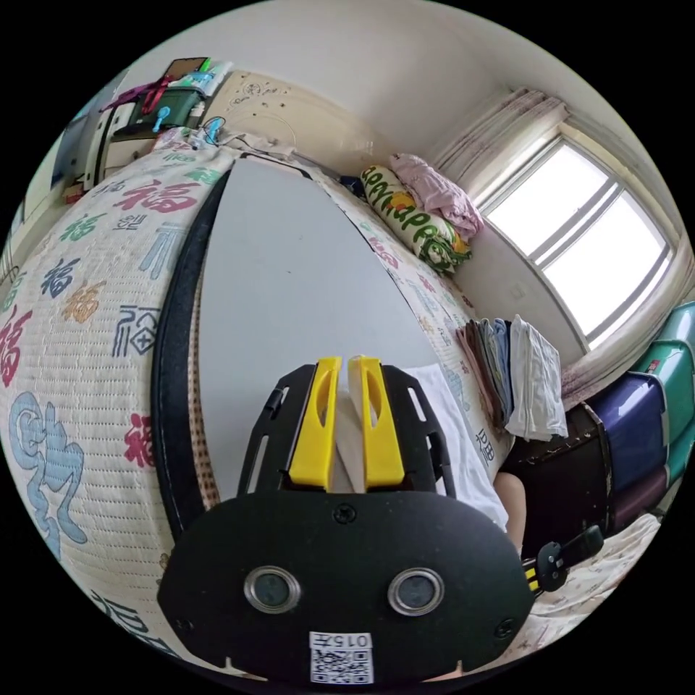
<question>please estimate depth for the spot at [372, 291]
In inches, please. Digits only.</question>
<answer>16.7</answer>
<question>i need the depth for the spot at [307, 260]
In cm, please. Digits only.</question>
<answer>35.4</answer>
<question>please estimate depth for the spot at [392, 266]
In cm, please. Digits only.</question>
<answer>65.7</answer>
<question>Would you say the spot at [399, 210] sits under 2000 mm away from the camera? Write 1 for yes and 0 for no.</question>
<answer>1</answer>
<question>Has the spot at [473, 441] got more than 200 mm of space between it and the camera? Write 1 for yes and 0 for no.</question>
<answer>1</answer>
